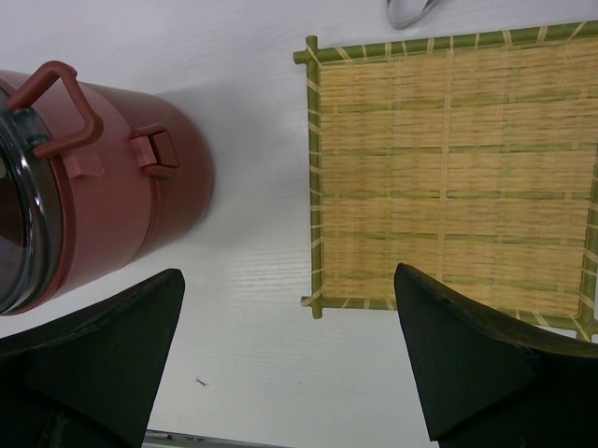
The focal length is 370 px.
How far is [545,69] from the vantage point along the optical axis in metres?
0.244

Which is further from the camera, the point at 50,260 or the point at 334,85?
the point at 334,85

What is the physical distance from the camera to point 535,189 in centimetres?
26.6

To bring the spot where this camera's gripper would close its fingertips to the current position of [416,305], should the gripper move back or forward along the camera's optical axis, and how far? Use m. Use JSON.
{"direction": "back", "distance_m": 0.026}

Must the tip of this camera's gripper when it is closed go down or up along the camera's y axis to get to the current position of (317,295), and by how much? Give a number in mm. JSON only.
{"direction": "down", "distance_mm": 39}

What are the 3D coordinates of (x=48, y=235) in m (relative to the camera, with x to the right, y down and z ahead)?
(-0.127, 0.005, 0.184)

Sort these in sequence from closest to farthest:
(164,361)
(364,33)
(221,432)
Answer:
(164,361), (364,33), (221,432)

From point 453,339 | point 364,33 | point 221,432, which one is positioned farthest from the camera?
point 221,432

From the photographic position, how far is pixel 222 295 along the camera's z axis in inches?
14.56

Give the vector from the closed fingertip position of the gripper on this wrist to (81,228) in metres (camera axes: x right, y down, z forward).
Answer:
(-0.114, -0.018, 0.050)

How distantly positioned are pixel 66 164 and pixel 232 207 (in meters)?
0.170

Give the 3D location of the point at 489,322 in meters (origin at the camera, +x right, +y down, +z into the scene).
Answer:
(0.045, 0.023, 0.087)

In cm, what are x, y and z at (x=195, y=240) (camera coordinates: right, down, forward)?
(-10.4, 1.4, 36.5)

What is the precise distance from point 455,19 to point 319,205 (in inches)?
6.65

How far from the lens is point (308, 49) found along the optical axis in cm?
26.8

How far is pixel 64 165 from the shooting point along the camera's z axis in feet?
0.605

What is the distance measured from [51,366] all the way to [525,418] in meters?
0.089

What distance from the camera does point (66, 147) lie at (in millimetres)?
175

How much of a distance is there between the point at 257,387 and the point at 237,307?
90 mm

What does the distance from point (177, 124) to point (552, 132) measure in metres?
0.273

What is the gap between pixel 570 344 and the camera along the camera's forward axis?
7.2cm

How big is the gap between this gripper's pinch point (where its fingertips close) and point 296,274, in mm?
195

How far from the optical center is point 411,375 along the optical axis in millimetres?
332

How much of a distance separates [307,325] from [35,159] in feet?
0.834

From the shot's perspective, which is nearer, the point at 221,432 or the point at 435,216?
the point at 435,216

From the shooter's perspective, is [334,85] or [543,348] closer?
[543,348]

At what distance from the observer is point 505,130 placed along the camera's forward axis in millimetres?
263
